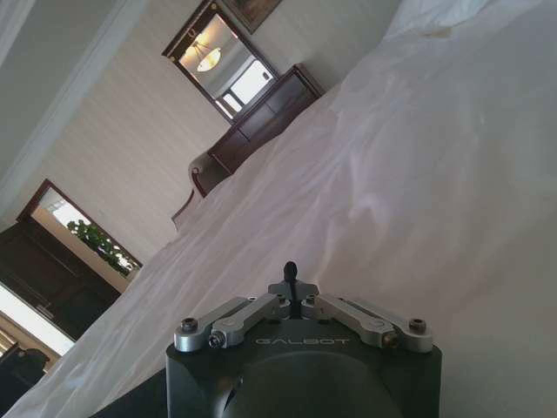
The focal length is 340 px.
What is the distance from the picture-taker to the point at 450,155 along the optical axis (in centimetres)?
22.2

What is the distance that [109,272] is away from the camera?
4969 mm

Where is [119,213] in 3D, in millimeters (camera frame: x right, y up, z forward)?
(-1946, -25, 4279)

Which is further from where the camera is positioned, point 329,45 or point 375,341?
point 329,45

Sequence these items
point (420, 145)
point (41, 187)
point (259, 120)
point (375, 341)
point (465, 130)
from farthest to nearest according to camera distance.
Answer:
point (41, 187), point (259, 120), point (420, 145), point (465, 130), point (375, 341)

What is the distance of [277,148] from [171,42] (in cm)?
282.2

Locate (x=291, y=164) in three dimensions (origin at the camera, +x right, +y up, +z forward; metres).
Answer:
(0.031, 0.088, 0.628)

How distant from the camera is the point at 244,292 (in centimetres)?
34.1

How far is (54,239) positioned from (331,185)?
532.0 cm

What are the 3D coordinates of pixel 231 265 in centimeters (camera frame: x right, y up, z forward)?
(-5.4, -6.8, 43.6)

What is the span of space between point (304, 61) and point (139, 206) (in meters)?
2.566

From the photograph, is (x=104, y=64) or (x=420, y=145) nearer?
(x=420, y=145)

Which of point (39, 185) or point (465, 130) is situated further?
point (39, 185)

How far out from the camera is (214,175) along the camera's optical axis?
3333mm

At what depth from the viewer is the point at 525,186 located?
15.8cm

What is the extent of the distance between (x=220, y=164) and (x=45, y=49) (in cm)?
178.6

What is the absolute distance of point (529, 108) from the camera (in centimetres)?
19.8

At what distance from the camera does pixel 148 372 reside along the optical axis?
1.198ft

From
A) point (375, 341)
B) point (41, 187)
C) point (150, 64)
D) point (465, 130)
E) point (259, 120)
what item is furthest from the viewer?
point (41, 187)

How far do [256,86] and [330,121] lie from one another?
2.913 metres

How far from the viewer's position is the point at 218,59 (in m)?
3.326

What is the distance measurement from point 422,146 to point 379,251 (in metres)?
0.098

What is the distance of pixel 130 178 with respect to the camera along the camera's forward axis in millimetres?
4047
